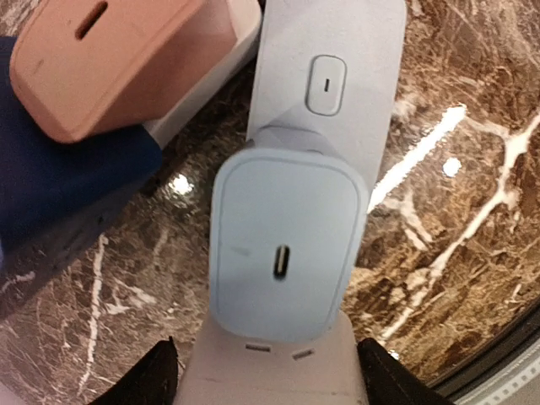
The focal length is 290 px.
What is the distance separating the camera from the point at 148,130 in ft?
0.277

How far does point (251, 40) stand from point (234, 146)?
0.149 ft

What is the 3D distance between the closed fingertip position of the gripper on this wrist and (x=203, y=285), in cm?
6.3

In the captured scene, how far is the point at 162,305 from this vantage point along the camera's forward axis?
15.3 cm

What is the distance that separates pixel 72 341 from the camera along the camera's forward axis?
184 mm

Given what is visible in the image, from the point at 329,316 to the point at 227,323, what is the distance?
27 mm

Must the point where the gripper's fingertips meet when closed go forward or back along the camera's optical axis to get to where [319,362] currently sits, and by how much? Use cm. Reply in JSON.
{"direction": "back", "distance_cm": 2.2}

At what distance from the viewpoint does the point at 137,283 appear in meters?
0.150

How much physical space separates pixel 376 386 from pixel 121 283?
142 mm

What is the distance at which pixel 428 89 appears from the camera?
0.100 metres

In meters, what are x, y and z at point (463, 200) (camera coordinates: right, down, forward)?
(0.095, -0.002, 0.114)

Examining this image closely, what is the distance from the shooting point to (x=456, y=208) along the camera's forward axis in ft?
0.380

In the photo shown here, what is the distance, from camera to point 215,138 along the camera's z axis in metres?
0.117

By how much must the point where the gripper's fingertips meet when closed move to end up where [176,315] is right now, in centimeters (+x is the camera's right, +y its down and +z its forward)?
(-5.3, 1.1, 6.3)

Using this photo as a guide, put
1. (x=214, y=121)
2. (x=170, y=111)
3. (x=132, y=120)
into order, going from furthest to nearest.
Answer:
1. (x=214, y=121)
2. (x=170, y=111)
3. (x=132, y=120)

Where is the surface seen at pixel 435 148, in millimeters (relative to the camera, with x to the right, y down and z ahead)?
(74, -24, 108)

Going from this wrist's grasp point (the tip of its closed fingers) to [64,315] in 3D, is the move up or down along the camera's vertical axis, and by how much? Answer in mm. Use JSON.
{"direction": "down", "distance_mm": 32}

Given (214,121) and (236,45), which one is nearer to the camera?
(236,45)

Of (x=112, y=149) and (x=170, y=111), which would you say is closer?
(x=112, y=149)

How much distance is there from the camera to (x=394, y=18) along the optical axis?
68mm

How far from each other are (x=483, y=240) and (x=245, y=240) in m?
0.132

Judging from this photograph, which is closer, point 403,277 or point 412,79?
point 412,79

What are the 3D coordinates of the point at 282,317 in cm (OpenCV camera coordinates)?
(0.5, 2.9, 7.0)

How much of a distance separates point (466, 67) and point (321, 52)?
74 millimetres

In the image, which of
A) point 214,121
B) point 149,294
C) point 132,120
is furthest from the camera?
point 149,294

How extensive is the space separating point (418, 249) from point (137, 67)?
135 mm

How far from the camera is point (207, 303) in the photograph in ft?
0.487
